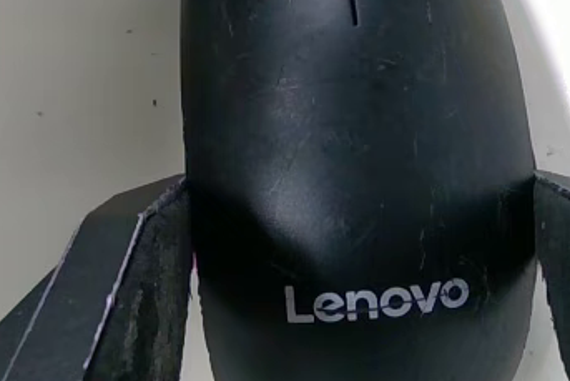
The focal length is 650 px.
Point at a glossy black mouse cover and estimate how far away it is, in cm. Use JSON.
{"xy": [358, 137], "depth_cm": 9.0}
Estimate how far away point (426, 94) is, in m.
0.094
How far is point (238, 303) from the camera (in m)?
0.089
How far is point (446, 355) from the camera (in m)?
0.087
